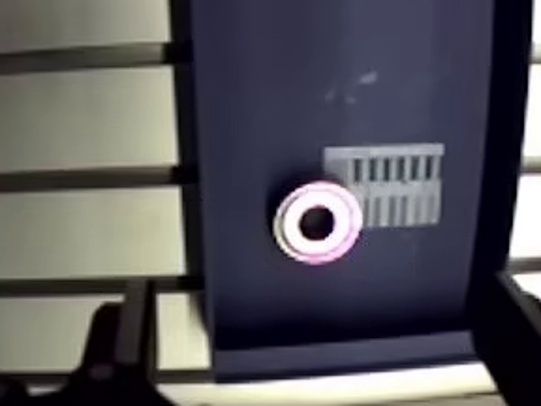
> Give the 3D distance separating the shallow dark-blue tray at x=237, y=23 and pixel x=213, y=290. [cm] Just the number.
10.2
> Estimate the camera's range to the shallow dark-blue tray at x=237, y=23. [cm] Just the number.
26.2
> I want to know how far pixel x=432, y=70 is from pixel x=436, y=341. [cm] Just the number.
11.7
